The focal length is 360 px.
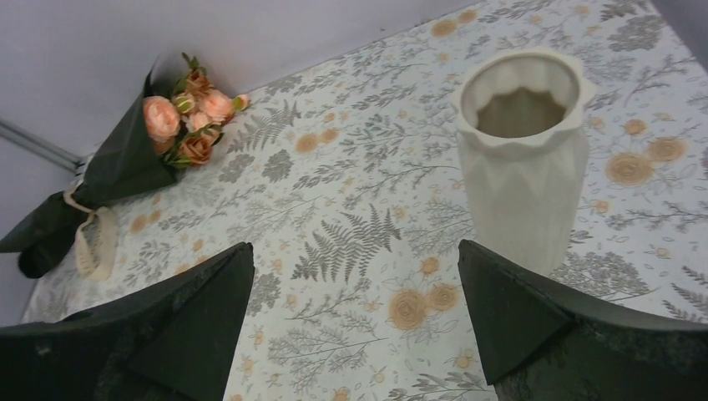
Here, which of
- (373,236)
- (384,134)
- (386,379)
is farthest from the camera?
(384,134)

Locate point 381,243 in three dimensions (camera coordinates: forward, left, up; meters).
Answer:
(0.453, -0.030, -0.049)

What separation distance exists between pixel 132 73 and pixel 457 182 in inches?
25.23

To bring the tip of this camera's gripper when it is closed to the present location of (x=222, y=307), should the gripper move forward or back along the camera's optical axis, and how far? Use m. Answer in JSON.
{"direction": "back", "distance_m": 0.035}

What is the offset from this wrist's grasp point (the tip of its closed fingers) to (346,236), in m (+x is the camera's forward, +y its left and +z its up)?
(0.328, 0.013, -0.024)

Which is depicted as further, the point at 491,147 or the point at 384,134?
the point at 384,134

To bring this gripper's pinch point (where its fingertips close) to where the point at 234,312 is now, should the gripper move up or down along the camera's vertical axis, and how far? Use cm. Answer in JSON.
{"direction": "down", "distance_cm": 1.9}

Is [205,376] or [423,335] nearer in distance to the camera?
[205,376]

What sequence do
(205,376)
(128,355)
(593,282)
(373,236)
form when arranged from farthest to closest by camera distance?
(373,236), (593,282), (205,376), (128,355)

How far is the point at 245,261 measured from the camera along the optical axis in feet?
0.457

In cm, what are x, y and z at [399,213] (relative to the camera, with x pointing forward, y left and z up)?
(46.3, -5.4, -1.1)

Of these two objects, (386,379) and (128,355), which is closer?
(128,355)

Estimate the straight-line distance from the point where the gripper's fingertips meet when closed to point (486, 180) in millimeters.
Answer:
111

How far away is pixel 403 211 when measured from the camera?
18.17 inches

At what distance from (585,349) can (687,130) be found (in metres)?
0.446

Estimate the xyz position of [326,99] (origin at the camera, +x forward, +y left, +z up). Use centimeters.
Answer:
(61.5, 5.2, 17.9)

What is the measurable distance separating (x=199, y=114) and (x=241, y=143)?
0.308ft

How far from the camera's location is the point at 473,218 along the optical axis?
29.3 centimetres

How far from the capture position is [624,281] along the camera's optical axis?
0.337 meters

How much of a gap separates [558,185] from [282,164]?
1.464 ft

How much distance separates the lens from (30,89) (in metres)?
0.706

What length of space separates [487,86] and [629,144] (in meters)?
0.279

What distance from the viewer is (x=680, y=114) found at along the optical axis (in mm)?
385

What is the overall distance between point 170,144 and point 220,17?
23.1 centimetres

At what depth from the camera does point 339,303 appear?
0.439 metres

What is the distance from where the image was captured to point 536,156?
0.190 metres

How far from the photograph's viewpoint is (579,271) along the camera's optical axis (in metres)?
0.355
